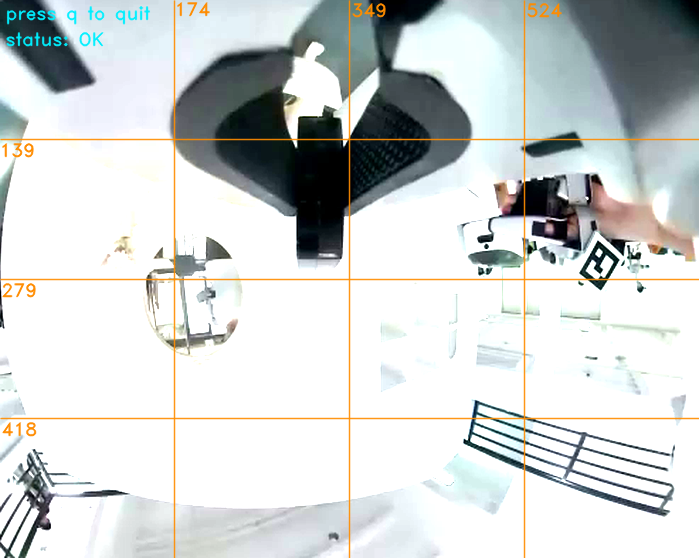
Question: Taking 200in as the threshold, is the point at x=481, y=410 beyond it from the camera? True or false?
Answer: false

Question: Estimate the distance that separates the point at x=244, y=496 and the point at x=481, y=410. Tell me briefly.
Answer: Roughly 126.2in in a straight line.

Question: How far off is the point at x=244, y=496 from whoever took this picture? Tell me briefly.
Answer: The camera is 31.0in from the point at x=244, y=496.

